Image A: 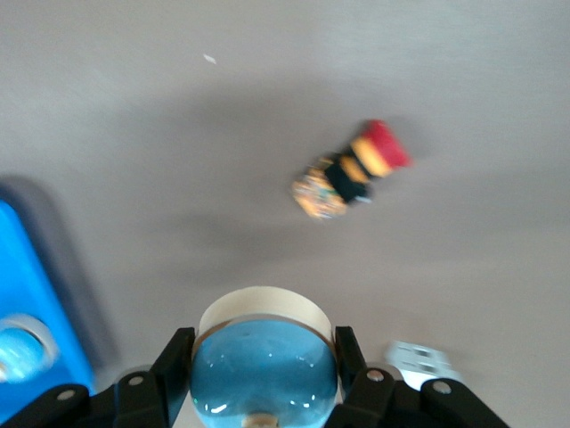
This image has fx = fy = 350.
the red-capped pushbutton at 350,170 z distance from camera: 23 centimeters
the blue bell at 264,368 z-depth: 11 centimeters
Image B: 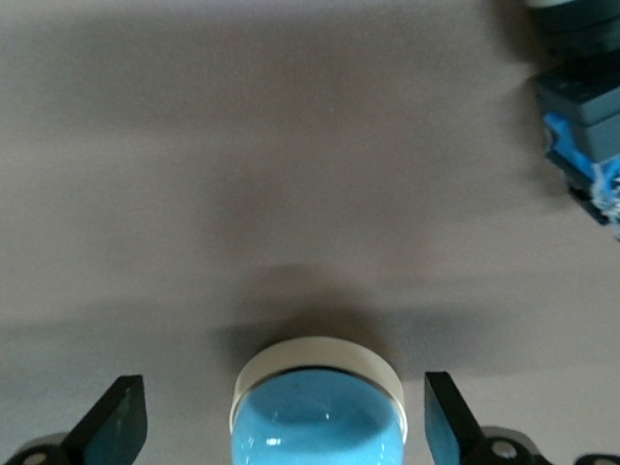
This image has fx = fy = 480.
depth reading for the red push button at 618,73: 10 centimeters
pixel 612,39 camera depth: 9 centimeters
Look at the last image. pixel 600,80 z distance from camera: 10 centimeters
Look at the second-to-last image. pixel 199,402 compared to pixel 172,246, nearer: Pixel 199,402
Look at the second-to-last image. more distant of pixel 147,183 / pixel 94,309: Pixel 94,309
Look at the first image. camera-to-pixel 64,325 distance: 32 centimeters
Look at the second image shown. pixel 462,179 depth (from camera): 14 centimeters
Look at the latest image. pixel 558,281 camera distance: 15 centimeters
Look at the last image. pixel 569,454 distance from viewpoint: 19 centimeters
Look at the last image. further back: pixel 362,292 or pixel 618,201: Pixel 362,292
